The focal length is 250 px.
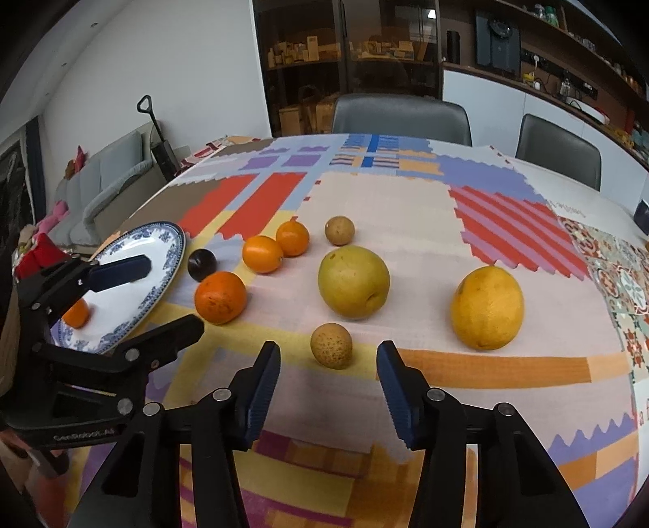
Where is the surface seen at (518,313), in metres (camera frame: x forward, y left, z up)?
(0.120, -0.116, -0.020)

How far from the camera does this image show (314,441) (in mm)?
123

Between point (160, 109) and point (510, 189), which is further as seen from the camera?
point (160, 109)

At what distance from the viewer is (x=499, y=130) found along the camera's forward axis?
2.513 feet

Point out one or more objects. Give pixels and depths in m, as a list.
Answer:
- small brown fruit (331,345): 0.144 m

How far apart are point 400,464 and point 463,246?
8.12 inches

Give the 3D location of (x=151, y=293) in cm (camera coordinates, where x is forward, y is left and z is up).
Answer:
(20.1, 17.4, -1.3)

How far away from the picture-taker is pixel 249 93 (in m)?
1.244

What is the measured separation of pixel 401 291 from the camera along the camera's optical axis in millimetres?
194

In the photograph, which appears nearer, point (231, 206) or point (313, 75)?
point (231, 206)

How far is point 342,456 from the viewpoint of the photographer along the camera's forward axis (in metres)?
0.115

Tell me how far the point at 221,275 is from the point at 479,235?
25.9 centimetres

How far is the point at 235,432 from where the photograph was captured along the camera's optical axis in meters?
0.063

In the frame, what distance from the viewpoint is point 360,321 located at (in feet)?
0.586

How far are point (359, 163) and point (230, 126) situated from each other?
1565 millimetres

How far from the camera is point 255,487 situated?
102mm

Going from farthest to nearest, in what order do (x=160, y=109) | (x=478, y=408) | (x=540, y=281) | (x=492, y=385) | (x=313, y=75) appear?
(x=160, y=109) → (x=313, y=75) → (x=540, y=281) → (x=492, y=385) → (x=478, y=408)

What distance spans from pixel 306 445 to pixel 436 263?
182mm
